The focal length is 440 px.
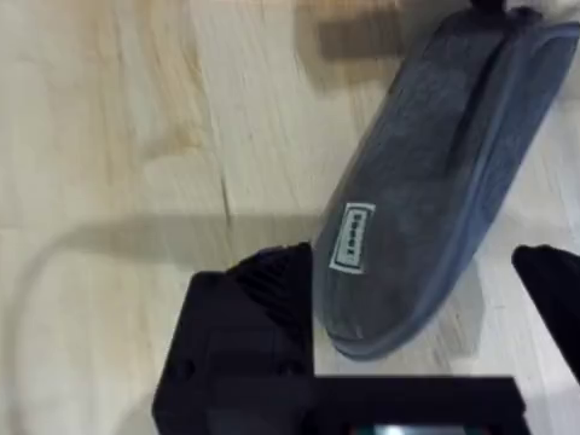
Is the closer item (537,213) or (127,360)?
(127,360)

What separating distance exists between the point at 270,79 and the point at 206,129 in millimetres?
53

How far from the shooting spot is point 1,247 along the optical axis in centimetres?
26.4

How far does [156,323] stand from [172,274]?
3.0cm

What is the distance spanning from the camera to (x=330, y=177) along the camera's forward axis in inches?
11.16

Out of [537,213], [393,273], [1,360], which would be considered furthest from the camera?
[537,213]

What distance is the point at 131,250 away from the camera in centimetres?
26.9

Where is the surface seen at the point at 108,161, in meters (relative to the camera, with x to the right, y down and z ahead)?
(-0.110, -0.034, 0.274)

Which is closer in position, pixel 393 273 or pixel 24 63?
pixel 393 273

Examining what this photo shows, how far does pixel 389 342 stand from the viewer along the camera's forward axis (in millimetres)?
215

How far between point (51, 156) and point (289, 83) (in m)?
0.151

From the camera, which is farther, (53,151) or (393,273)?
(53,151)

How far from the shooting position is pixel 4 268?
26.3 cm

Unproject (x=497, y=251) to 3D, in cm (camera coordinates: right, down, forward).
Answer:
(13.9, 2.3, 28.7)

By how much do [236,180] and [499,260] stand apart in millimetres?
181

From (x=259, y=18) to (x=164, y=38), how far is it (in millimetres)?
61

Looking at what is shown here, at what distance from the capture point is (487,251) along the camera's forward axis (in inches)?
11.29

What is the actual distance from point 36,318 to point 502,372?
0.943 ft

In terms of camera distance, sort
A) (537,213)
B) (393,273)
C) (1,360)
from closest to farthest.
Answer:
(393,273)
(1,360)
(537,213)

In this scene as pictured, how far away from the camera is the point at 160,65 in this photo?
0.926 ft

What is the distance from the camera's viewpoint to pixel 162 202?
274 mm

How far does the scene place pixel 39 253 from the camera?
0.871ft

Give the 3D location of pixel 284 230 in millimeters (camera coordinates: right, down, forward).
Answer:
(-3, 8, 278)
